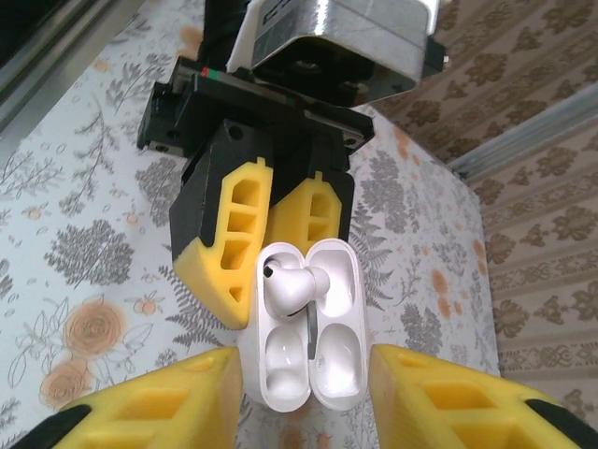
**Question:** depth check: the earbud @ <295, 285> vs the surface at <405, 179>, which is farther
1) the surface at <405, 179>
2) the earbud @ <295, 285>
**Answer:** 1)

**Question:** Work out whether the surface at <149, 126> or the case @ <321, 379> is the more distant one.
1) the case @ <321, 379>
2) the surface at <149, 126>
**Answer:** 2)

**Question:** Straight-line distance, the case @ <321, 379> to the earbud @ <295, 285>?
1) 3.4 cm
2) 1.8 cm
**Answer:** 1)

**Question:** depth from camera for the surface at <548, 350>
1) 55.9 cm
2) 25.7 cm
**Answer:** 1)

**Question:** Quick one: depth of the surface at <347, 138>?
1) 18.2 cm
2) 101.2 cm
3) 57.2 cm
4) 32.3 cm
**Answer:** 1)

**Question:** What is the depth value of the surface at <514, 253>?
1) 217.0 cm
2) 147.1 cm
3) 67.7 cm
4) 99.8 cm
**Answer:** 3)

